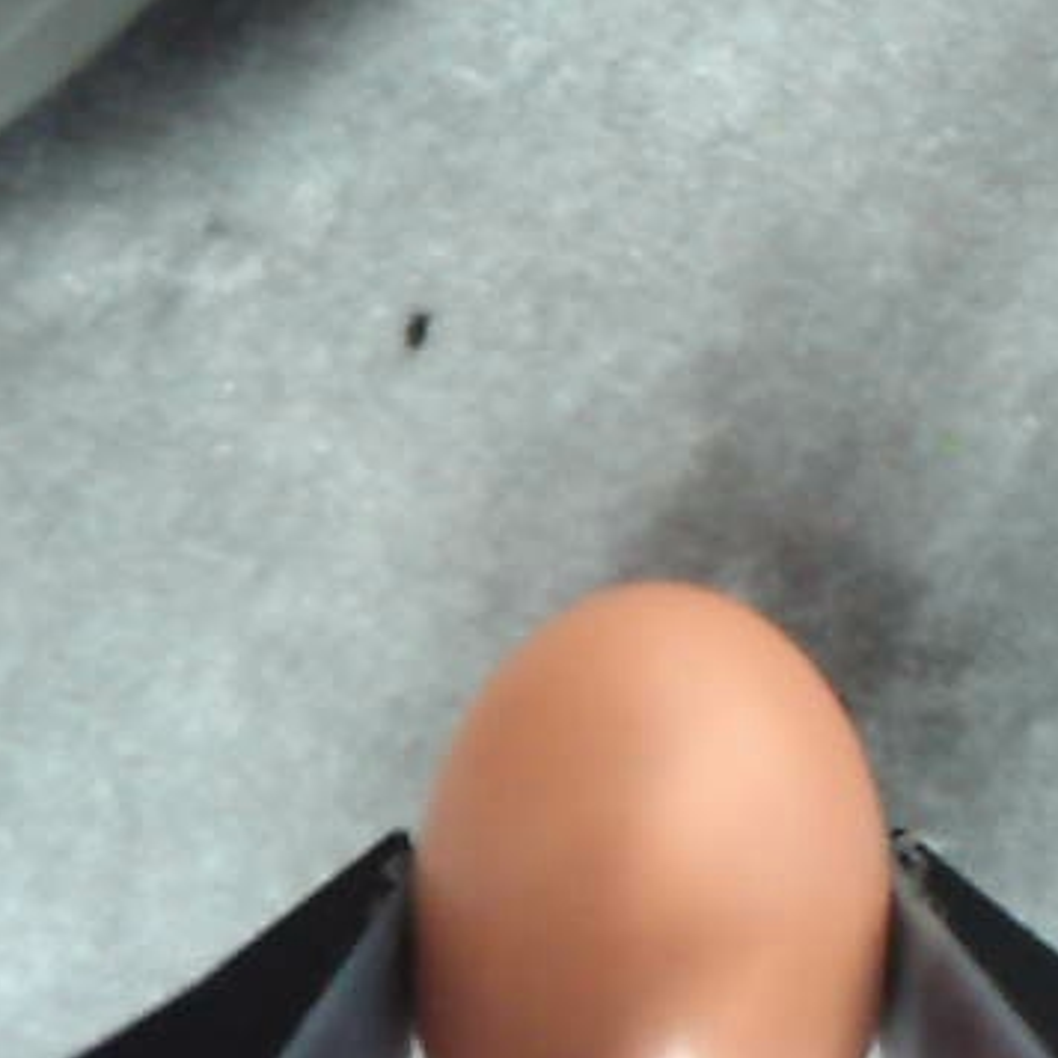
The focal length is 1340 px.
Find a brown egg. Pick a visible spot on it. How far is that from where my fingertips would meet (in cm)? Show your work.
Where the fingertips would meet: pixel (664, 866), depth ≈ 13.4 cm
Brown egg: pixel (652, 881), depth ≈ 10.2 cm
Forward = object depth − fingertip depth = 10.2 − 13.4 = -3.2 cm
Right of the fingertips ≈ -0.1 cm
Down from the fingertips ≈ -0.5 cm
Distance = √(forward² + right² + down²) = √((-3.2)² + (-0.1)² + (-0.5)²) = 3.2 cm
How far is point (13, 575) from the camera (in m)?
0.150
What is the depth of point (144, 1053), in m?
0.086
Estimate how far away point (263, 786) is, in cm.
14.9
